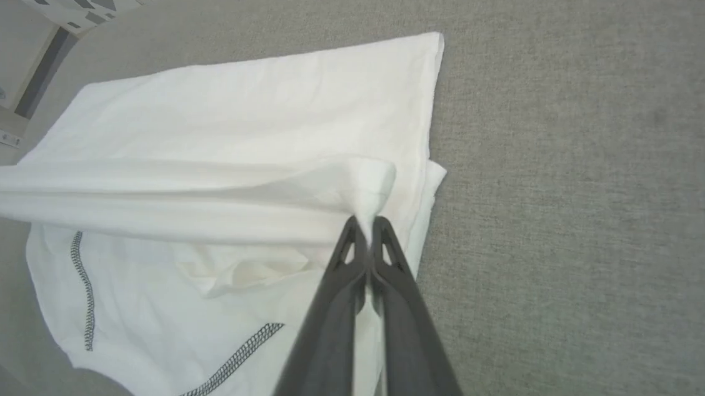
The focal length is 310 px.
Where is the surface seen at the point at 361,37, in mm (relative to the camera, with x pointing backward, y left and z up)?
(-212, -7, 111)

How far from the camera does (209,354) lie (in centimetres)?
17.8

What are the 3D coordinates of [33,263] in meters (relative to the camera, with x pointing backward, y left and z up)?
(-0.278, 0.296, -0.061)

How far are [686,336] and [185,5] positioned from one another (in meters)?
0.477

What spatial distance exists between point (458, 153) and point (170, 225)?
0.163m

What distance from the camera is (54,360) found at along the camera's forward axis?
237 mm

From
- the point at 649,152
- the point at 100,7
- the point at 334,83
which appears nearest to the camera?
the point at 649,152

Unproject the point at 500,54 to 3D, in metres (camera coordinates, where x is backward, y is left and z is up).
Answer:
(-0.167, -0.082, 0.079)

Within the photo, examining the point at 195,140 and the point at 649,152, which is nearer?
the point at 649,152

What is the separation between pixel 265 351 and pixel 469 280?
0.367 feet

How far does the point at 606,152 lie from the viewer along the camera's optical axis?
0.132 meters

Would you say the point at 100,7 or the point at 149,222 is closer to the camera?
the point at 149,222

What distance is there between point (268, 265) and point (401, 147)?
0.097 m

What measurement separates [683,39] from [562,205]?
0.336 ft

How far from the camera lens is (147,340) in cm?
20.0

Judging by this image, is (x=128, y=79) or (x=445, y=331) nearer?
(x=445, y=331)

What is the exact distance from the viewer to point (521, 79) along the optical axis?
15.8 cm

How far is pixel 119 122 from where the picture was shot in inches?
10.63

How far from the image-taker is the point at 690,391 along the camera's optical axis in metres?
0.100

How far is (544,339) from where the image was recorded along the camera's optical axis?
0.397ft

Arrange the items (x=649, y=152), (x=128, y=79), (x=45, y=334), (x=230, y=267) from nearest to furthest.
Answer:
(x=649, y=152)
(x=230, y=267)
(x=45, y=334)
(x=128, y=79)

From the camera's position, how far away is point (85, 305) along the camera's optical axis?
0.233 m

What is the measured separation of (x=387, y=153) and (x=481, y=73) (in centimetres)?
6.9
